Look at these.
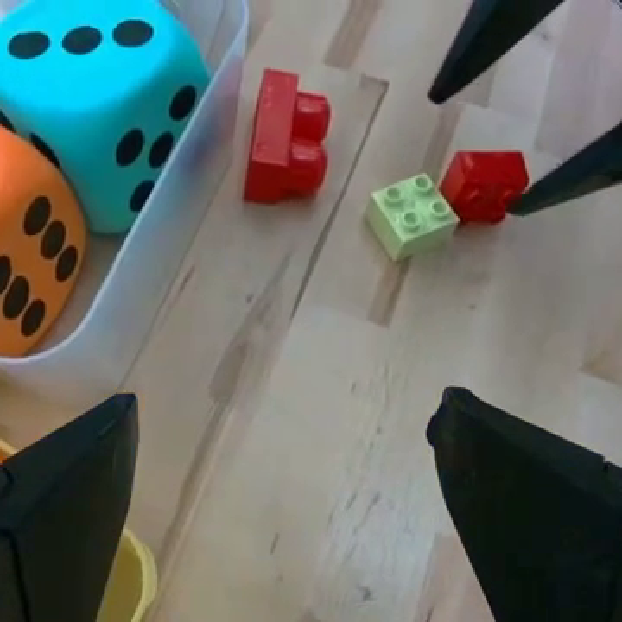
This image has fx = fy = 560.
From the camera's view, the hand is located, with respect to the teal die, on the right.
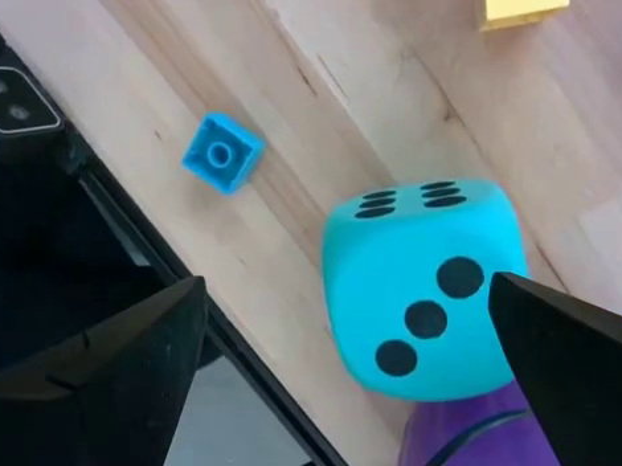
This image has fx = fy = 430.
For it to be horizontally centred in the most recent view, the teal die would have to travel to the left.
